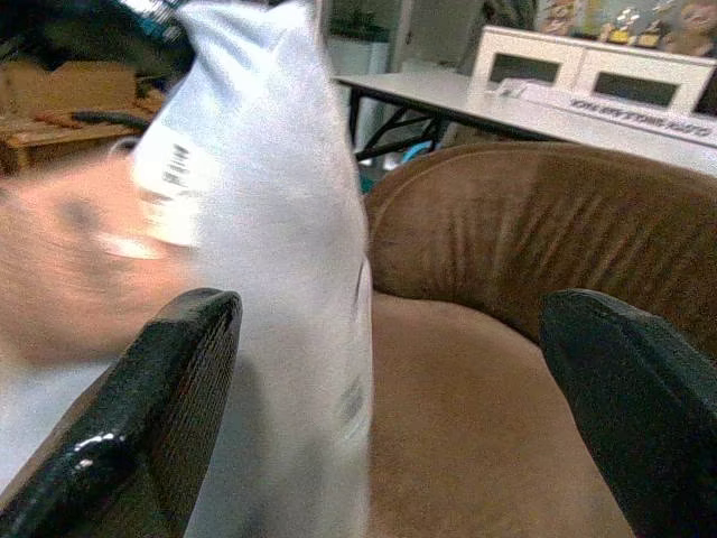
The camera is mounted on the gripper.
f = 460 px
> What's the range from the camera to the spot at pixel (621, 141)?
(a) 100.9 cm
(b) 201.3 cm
a
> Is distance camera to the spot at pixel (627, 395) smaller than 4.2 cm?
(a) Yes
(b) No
b
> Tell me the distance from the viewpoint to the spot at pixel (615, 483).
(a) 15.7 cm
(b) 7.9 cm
b
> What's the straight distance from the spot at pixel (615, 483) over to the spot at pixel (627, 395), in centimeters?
1.7 cm
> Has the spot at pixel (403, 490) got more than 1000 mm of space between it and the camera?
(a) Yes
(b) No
b
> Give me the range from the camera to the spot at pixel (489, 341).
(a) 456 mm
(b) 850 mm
b
